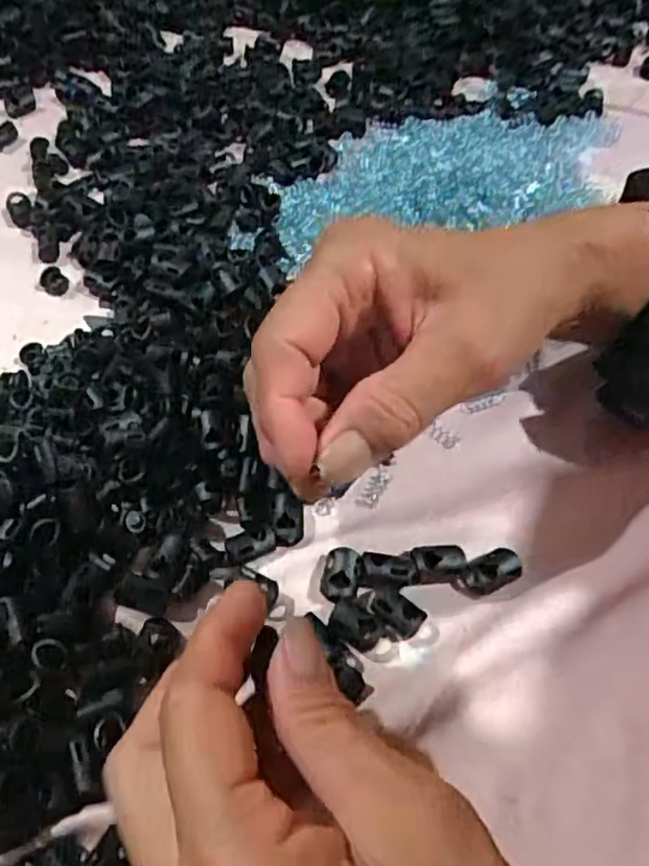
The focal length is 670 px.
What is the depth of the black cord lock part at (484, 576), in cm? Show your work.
Opposite edges: (454, 588), (519, 556)
True span ≈ 2.8 cm
Span in the image = √((519 − 454)² + (588 − 556)²) = 72 px
Depth = focal length × true span / span in the image = 670 × 2.8 / 72 = 26.1 cm
